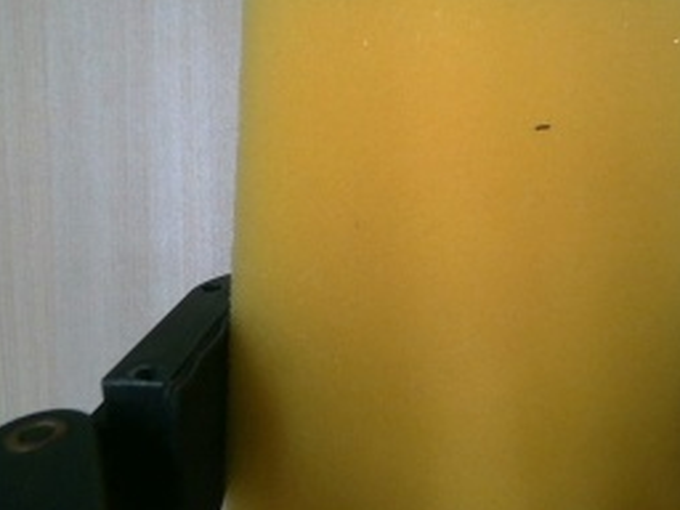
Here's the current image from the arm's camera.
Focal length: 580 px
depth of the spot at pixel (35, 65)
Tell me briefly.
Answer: Approximately 19.4 centimetres.
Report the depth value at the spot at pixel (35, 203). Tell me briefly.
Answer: Somewhere near 19.1 centimetres.
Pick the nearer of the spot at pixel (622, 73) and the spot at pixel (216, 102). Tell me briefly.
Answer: The spot at pixel (622, 73) is closer to the camera.
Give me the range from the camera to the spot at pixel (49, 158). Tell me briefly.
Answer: Depth: 19.1 centimetres.
